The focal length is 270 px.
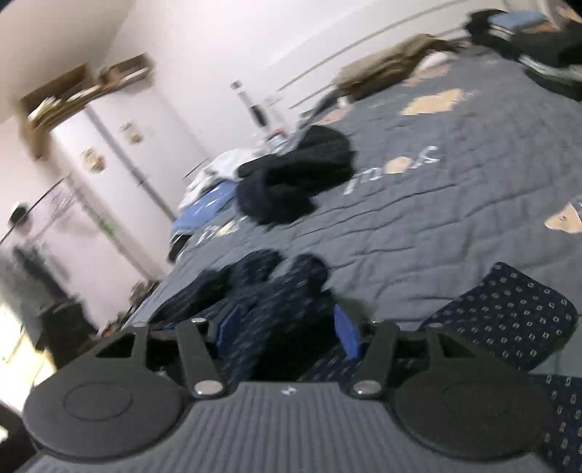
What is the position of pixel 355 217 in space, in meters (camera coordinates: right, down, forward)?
(0.108, -0.045, 0.424)

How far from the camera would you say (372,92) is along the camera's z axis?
1161 mm

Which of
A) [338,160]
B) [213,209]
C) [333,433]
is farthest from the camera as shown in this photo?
[213,209]

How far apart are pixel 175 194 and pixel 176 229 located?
1.137 metres

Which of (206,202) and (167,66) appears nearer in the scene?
(206,202)

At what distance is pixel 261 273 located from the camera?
0.448 metres

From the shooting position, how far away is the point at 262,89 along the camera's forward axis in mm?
1804

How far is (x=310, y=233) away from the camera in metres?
0.475

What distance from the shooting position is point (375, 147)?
1.979 ft

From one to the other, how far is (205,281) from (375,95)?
46.28 inches

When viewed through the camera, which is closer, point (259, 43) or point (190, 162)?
point (259, 43)

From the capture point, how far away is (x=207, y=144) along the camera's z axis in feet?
7.913

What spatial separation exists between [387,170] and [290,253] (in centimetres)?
24.1

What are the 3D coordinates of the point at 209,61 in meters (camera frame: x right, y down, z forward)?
(-0.635, -1.483, 1.761)

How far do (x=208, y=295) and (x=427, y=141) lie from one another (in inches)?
19.66

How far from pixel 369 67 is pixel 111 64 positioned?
2.747 meters

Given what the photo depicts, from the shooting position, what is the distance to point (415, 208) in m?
0.348

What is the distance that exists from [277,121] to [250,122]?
0.256 meters

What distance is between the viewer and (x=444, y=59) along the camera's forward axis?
2.946 feet

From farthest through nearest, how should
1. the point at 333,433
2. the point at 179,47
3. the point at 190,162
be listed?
the point at 190,162
the point at 179,47
the point at 333,433

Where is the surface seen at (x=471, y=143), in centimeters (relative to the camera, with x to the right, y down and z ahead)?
(31.6, -17.5, 36.5)

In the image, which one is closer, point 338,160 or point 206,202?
point 338,160

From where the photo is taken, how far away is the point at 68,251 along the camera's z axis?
1.765 metres
